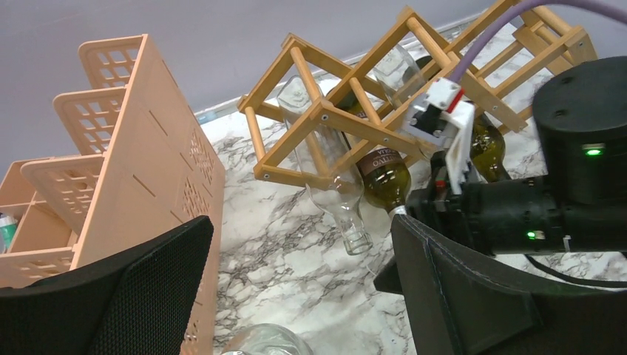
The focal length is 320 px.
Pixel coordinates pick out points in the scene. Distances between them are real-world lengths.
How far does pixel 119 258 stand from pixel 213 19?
1.765 ft

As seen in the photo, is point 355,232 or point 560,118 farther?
point 355,232

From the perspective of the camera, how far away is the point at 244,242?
50.5cm

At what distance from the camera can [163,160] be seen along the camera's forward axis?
35.2 cm

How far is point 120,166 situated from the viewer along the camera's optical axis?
272 mm

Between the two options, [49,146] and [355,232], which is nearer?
[355,232]

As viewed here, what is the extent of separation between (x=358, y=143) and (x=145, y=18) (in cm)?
38.2

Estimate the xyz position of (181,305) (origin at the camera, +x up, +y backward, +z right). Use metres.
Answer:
(-0.045, -0.115, -0.049)

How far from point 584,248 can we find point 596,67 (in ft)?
0.377

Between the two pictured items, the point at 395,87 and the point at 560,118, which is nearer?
the point at 560,118

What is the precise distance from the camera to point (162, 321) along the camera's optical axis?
10.0cm

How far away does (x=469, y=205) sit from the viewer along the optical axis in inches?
9.34

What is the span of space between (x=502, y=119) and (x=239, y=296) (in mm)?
448

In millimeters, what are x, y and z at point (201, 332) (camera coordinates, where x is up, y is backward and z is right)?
(-189, -399, -144)

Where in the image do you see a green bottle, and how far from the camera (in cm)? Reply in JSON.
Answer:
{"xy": [384, 181], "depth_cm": 43.0}

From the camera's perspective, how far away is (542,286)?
0.223ft

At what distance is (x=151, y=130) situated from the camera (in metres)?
0.330

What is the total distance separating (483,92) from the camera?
377 millimetres

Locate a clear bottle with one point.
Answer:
[333, 185]
